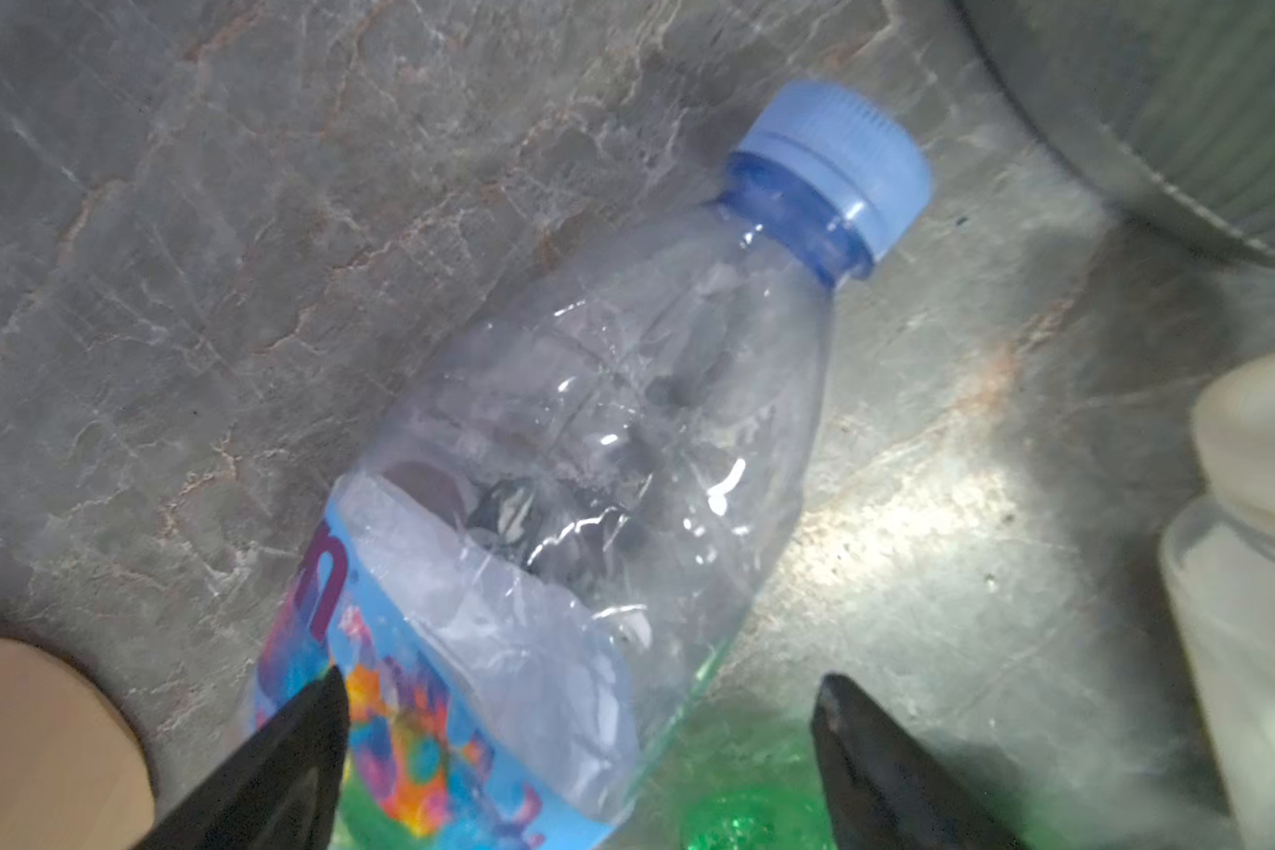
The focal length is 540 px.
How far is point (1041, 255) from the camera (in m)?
0.110
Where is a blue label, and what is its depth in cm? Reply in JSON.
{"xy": [453, 822], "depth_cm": 9.6}
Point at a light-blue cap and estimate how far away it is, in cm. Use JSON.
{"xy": [817, 130], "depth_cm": 8.4}
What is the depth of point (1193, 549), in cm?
12.1
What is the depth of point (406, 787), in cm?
9.8
